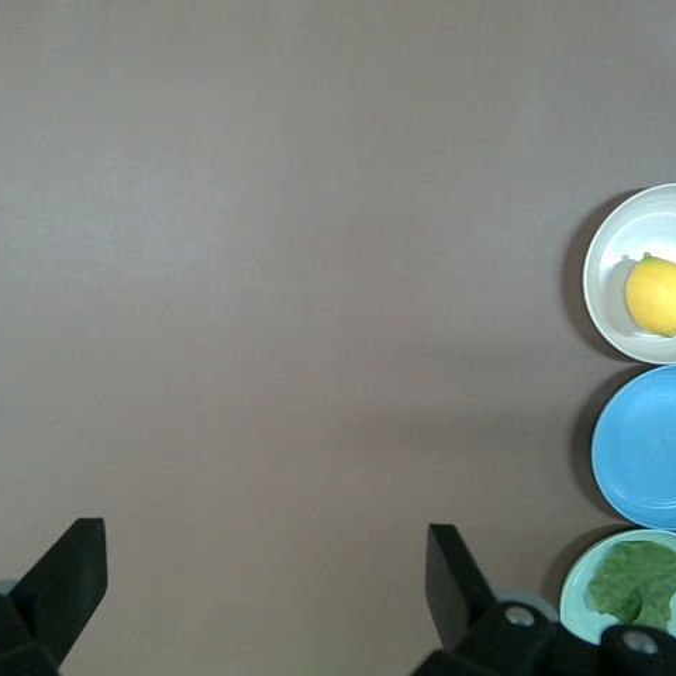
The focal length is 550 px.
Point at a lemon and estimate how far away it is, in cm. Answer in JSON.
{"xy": [661, 288], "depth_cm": 55.7}
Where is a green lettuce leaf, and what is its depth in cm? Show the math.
Pixel: (633, 585)
Opposite edges: (595, 568), (674, 595)
Span in the image = √((674 − 595)² + (595 − 568)²) = 83 px
Physical span ≈ 10.1 cm
Depth = focal length × physical span ÷ span in the image = 550 × 10.1 ÷ 83 = 66.9 cm
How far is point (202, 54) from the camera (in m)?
0.595
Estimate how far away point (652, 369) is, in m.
0.636
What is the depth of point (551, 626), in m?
0.103
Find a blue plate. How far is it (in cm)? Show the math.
Pixel: (671, 433)
Opposite edges: (669, 365), (669, 528)
Span in the image = 528 − 365 = 163 px
Physical span ≈ 19.8 cm
Depth = focal length × physical span ÷ span in the image = 550 × 19.8 ÷ 163 = 66.8 cm
